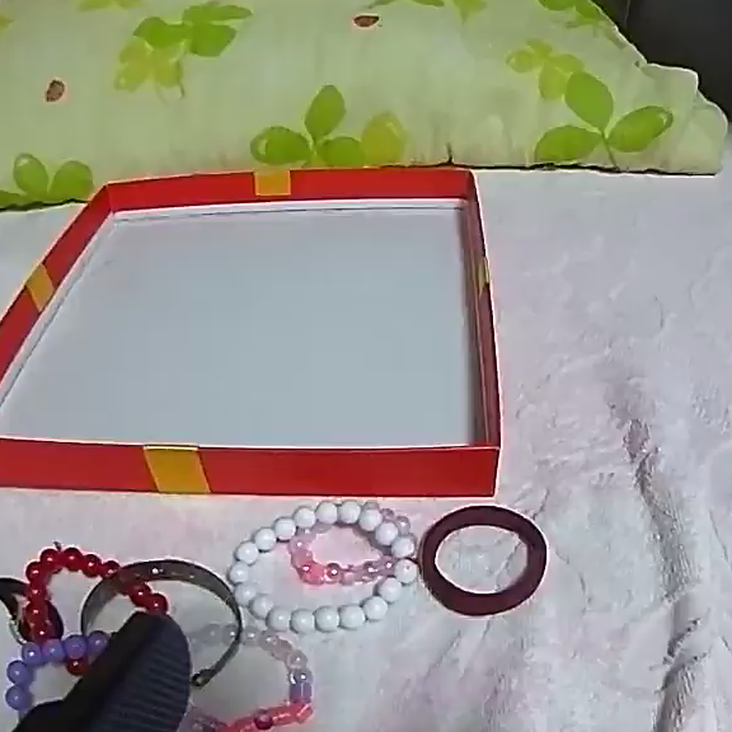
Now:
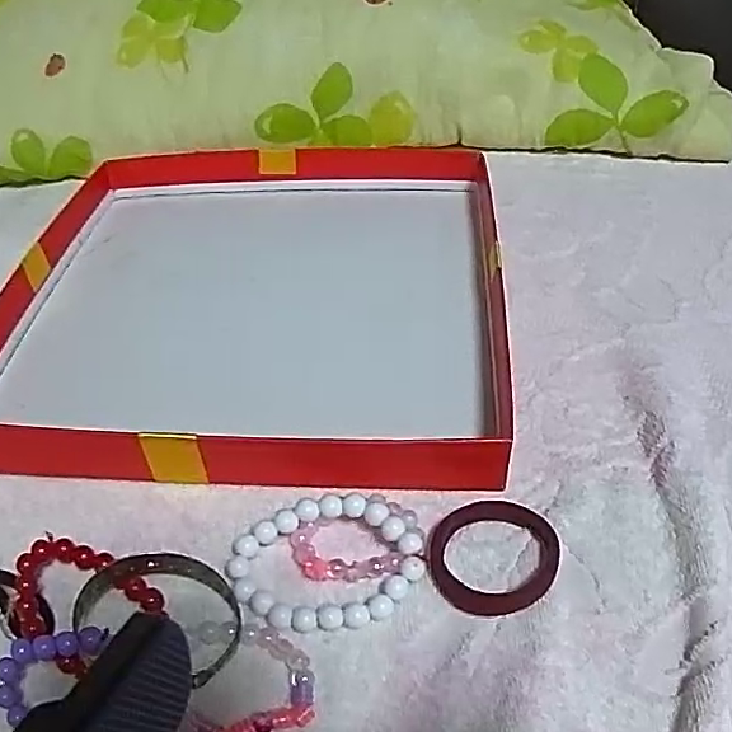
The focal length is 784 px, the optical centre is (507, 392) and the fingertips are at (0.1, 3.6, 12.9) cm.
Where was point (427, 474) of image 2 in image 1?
[419, 482]
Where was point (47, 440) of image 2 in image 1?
[55, 453]
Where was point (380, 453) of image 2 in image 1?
[373, 461]
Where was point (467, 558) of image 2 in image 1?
[457, 562]
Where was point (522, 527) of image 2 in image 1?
[510, 531]
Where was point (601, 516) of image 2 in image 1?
[588, 520]
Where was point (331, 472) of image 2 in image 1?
[326, 480]
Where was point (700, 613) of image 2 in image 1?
[684, 610]
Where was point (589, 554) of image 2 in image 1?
[575, 556]
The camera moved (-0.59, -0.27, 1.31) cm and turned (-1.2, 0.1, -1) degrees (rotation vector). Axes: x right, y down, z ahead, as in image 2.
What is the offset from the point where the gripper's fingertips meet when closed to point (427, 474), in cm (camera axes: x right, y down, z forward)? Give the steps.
In image 1: (419, 482)
Lens distortion: too large to triangulate
Estimated depth ≈ 31.8 cm
Right of the camera = (x − centre x) × depth ÷ focal length = (427 − 507) × 31.8 ÷ 784 = -3.2 cm
Down from the camera = (y − centre y) × depth ÷ focal length = (474 − 392) × 31.8 ÷ 784 = 3.3 cm
Offset = (right, down, depth) − fingertips = (-3.2, 3.3, 31.8) − (0.1, 3.6, 12.9) = (-3.3, -0.3, 18.9) cm
Between the fingers? no
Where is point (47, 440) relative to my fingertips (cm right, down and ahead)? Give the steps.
In image 1: (55, 453)
Lens distortion: too large to triangulate
Estimated depth ≈ 29.8 cm
Right of the camera ≈ -20.0 cm
Down from the camera ≈ 2.1 cm
Offset = (right, down, depth) − fingertips = (-20.0, 2.1, 29.8) − (0.1, 3.6, 12.9) = (-20.1, -1.5, 16.9) cm
Between the fingers? no
